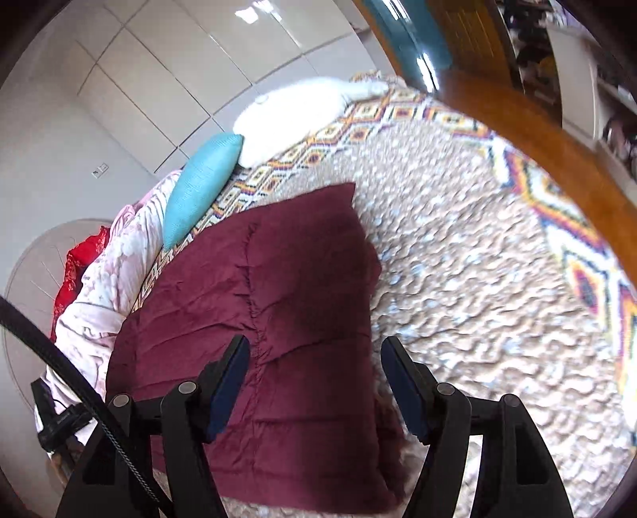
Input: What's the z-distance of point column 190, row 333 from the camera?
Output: 25.5 cm
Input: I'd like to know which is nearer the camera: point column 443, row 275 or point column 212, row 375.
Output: point column 212, row 375
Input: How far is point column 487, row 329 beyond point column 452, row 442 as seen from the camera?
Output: 10.5 cm
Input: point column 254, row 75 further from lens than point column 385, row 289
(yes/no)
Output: yes
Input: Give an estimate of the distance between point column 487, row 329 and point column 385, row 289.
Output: 10.5 cm
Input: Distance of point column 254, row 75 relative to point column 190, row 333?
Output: 183.1 cm
